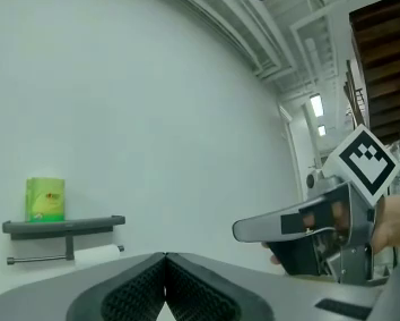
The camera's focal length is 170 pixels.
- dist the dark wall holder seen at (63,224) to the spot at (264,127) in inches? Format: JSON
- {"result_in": 76.2}
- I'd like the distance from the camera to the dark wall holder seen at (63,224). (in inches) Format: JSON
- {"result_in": 11.1}
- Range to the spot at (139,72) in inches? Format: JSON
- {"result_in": 26.9}
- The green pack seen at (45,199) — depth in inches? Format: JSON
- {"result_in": 10.5}
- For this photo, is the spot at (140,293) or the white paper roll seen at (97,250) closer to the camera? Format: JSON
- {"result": "spot at (140,293)"}
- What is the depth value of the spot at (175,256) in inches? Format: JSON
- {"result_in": 3.8}
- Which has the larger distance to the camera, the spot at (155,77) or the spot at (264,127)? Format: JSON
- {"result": "spot at (264,127)"}
